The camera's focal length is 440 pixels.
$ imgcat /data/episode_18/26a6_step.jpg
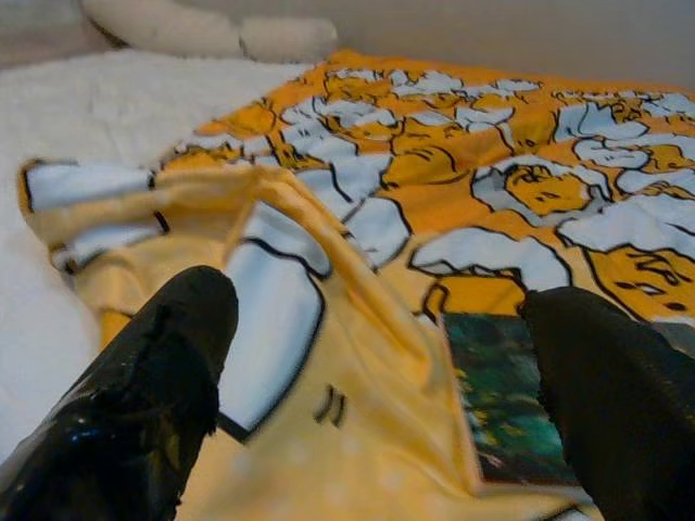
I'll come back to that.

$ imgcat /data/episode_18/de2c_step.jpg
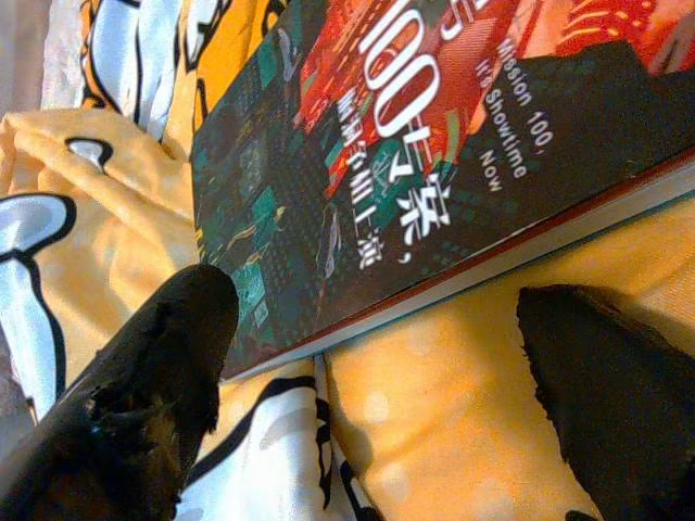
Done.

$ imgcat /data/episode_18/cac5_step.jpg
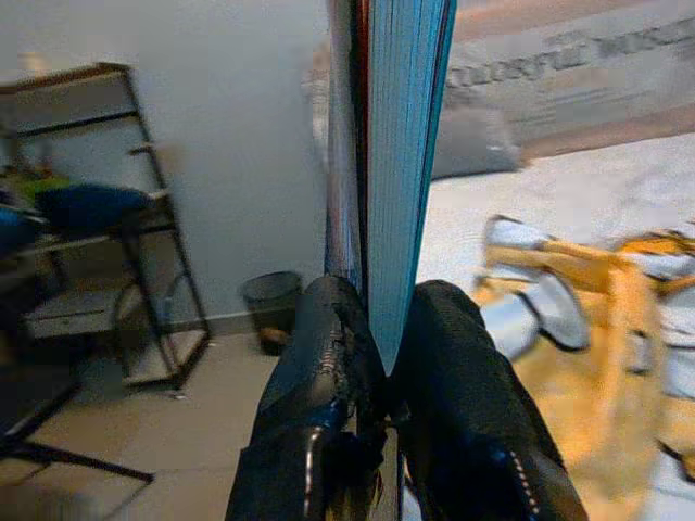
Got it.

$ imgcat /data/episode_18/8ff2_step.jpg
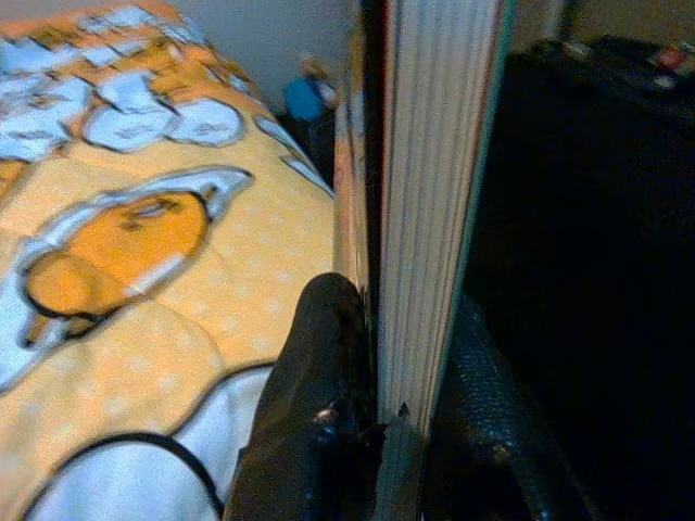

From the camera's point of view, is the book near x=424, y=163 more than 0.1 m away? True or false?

False.

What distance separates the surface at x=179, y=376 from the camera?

0.28 m.

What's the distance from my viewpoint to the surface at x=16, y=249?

0.36 m.

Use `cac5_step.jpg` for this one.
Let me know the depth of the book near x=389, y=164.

0.07 m.

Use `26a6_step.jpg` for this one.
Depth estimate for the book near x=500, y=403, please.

0.27 m.

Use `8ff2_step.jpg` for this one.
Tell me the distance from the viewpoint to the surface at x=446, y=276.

0.06 m.

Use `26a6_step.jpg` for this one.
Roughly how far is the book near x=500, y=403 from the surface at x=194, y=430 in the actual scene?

0.24 m.

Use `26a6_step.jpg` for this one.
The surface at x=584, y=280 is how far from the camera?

0.39 m.

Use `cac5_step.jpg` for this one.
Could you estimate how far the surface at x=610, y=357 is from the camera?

0.34 m.

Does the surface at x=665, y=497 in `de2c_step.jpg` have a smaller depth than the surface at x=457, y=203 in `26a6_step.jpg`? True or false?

True.

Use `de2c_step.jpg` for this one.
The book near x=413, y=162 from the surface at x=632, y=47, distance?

0.05 m.

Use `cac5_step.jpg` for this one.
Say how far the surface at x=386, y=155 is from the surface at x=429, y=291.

0.03 m.

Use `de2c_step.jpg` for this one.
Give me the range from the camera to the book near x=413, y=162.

0.11 m.

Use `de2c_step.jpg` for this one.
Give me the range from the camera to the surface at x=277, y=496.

0.14 m.

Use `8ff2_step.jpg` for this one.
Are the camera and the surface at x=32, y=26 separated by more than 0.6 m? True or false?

True.

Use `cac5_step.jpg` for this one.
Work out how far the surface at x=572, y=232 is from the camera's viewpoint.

0.76 m.

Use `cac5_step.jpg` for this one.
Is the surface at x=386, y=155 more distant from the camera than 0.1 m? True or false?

False.

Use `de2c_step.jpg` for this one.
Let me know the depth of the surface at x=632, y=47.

0.07 m.

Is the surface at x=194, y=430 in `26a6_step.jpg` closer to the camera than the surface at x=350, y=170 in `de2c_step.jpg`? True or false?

True.

